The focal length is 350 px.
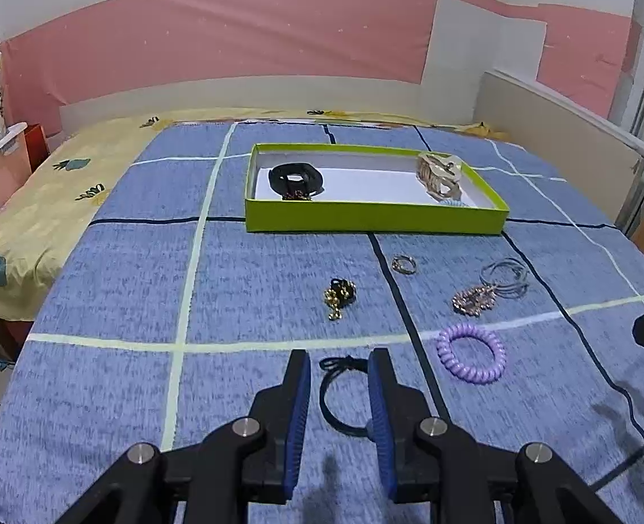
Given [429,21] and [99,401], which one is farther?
[429,21]

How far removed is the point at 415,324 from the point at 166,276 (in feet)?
0.658

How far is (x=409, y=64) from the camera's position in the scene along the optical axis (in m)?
1.356

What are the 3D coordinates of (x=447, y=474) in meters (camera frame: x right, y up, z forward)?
(0.025, -0.044, 0.059)

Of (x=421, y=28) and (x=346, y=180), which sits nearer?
(x=346, y=180)

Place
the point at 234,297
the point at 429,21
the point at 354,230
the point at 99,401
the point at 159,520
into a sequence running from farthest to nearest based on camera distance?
the point at 429,21
the point at 354,230
the point at 234,297
the point at 99,401
the point at 159,520

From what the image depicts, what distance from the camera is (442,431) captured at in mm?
72

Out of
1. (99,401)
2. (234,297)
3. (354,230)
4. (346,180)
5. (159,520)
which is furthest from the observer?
(346,180)

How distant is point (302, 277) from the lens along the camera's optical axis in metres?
0.279

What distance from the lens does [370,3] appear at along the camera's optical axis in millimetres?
1168

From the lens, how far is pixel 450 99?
4.789 ft

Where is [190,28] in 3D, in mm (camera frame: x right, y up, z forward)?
(-564, 983, 1154)

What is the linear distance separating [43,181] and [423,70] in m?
1.622

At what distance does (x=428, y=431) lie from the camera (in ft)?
0.237

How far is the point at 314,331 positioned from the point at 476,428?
0.411ft

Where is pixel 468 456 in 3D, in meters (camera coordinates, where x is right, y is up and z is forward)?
(0.032, -0.042, 0.063)

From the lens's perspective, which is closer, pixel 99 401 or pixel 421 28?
pixel 99 401

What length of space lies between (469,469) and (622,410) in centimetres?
23.7

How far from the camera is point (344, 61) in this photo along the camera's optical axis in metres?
1.337

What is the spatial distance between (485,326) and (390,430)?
20.7cm

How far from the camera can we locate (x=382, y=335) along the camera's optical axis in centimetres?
23.9

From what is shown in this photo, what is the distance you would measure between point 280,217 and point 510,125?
1.350 metres

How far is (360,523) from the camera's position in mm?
135
